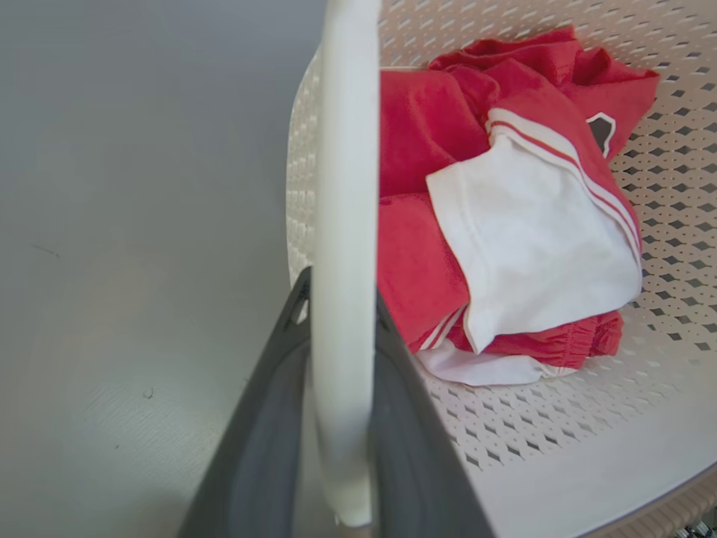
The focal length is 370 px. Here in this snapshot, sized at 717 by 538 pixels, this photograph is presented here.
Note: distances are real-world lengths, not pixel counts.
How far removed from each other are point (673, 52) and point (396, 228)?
0.574 feet

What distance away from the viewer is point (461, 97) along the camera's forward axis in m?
0.162

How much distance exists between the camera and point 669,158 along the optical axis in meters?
0.225

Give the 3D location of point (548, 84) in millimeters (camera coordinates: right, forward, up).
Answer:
(86, 169, 84)

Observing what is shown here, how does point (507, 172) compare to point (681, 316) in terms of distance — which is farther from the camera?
point (681, 316)

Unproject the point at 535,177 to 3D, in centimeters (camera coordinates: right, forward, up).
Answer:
(7.8, 16.7, 4.1)

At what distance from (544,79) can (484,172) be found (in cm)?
5.5

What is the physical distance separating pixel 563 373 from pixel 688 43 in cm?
18.1

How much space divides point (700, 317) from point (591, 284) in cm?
8.6

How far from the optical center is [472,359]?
204mm

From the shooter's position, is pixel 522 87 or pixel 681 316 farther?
pixel 681 316

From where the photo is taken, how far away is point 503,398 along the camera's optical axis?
200mm

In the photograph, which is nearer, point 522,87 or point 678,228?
point 522,87

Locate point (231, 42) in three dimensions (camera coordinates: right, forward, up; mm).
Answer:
(-75, 203, 134)

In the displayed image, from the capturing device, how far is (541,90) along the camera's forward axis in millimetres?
166

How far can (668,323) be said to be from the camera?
0.231 metres

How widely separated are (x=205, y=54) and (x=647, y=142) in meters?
0.267

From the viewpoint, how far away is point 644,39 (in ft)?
0.609

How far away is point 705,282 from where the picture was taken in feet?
0.733

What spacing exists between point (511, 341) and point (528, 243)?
0.190ft

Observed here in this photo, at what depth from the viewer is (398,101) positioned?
160 mm
